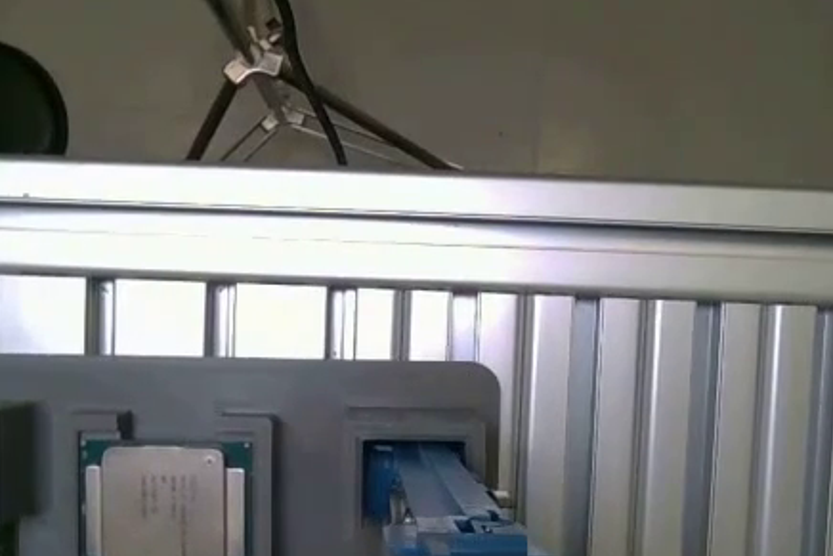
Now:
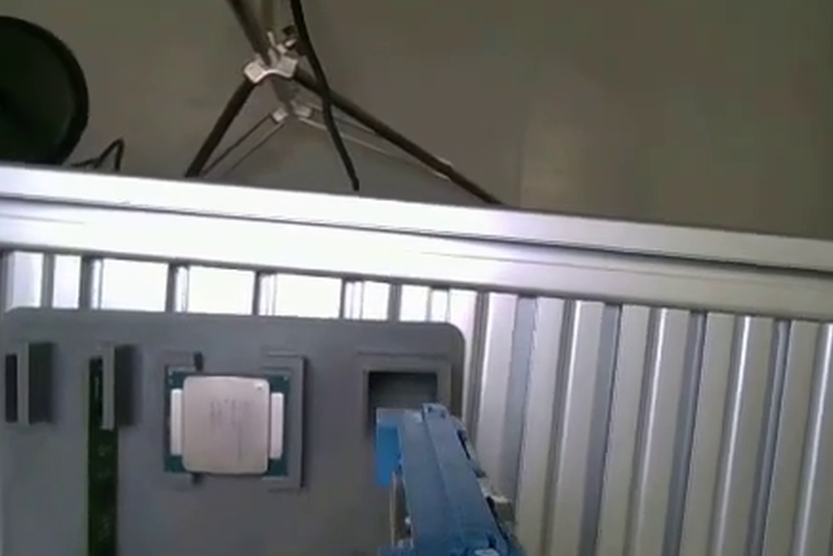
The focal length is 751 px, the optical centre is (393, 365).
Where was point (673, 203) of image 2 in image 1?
hidden
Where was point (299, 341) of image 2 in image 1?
[266, 392]
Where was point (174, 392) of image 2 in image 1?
[90, 470]
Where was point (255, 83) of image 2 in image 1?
[237, 84]
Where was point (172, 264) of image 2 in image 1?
[92, 279]
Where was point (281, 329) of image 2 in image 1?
[242, 376]
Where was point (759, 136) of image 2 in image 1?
[796, 126]
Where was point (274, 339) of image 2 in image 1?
[231, 390]
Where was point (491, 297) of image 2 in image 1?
[536, 314]
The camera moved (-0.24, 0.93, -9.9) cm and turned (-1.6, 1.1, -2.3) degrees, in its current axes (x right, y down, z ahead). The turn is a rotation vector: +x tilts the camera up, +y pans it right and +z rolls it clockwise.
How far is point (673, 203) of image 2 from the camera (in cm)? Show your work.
Match in image 1: hidden, so can't triangulate
Depth by eye ≈ 115.8 cm
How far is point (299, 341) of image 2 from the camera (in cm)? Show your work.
Match in image 1: (266, 392)
Lens distortion: small
Corrected for the turn = (266, 392) rotated by (1.6, -1.1, 2.3) degrees = (251, 366)
Parallax in x = 251 - 299 = -48 px
Pixels from centre = 251 - 393 = -142 px
Depth = (focal length * move right - pixels from centre * move ahead) / parallax = (751 * (-0.24) - (-142) * (-9.9)) / (-48) = (-180.24 - 1405.8) / (-48) = -1586.04 / (-48) = 33.0 cm
